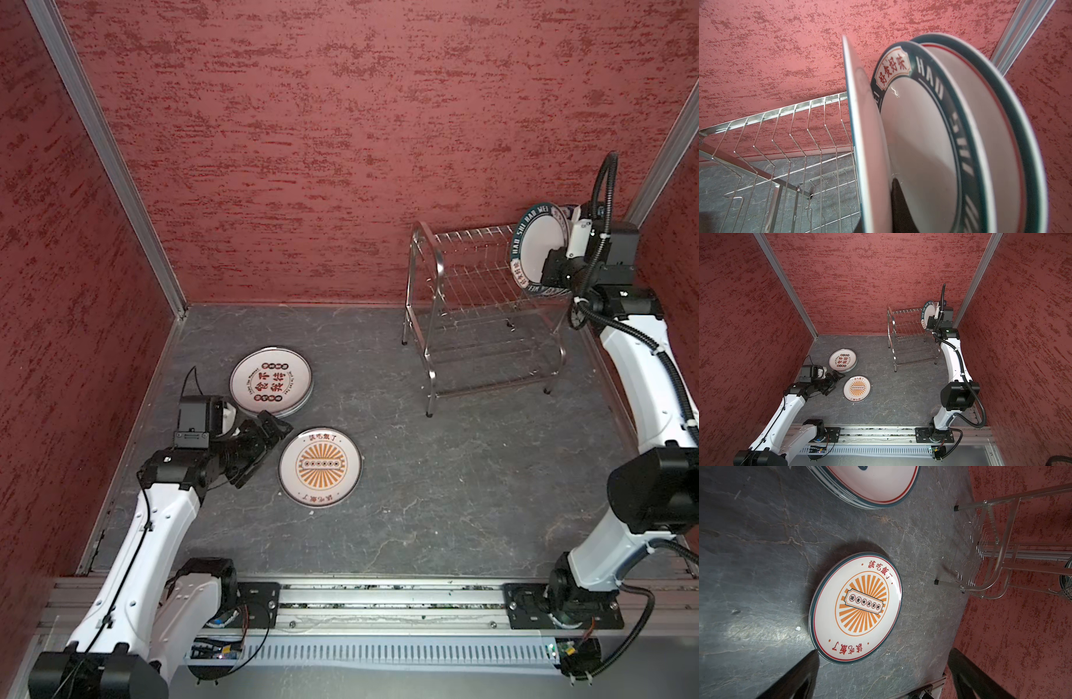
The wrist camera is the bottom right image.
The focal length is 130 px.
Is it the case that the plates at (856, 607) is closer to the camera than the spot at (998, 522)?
yep
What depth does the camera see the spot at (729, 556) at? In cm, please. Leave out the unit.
12.6
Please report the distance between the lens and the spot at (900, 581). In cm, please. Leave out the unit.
27.5
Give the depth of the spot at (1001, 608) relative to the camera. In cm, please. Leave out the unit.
69.8
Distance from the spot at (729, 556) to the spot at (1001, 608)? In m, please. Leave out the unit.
0.976
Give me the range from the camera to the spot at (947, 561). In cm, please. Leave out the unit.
46.3
